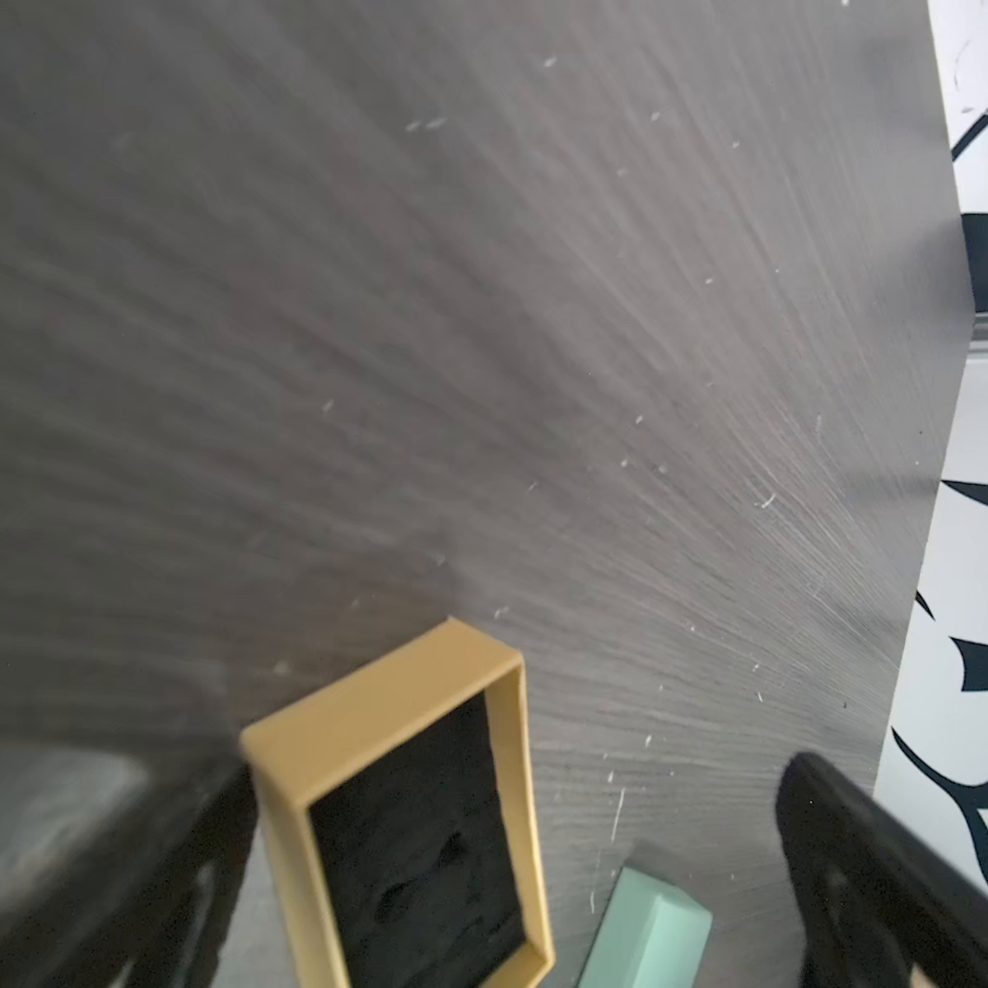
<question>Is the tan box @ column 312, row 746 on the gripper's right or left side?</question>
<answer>Left</answer>
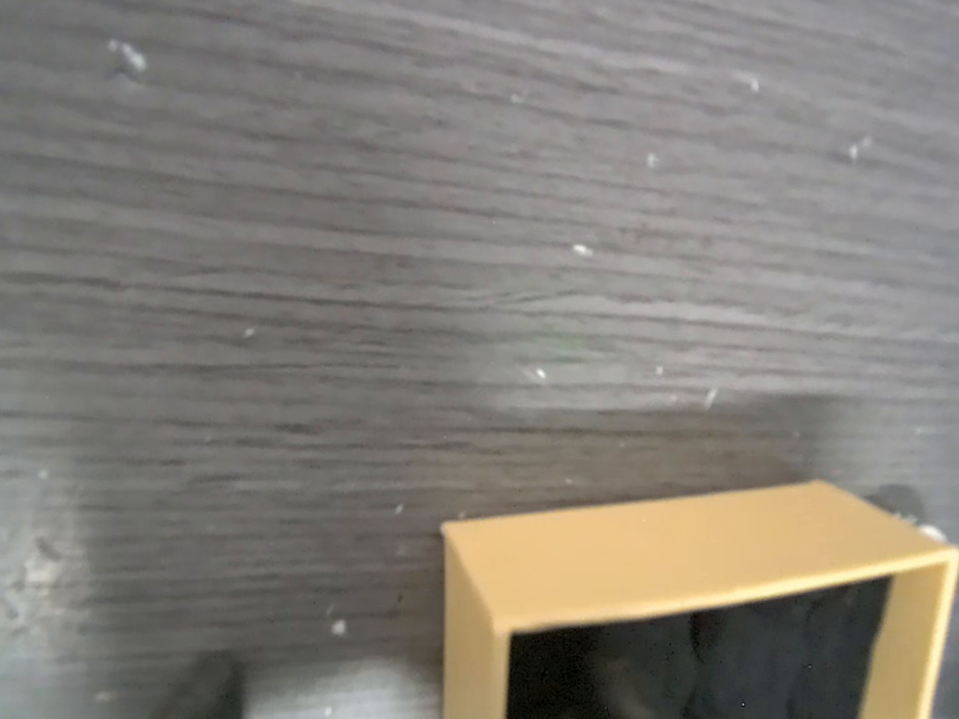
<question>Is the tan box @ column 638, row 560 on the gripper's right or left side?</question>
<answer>Right</answer>
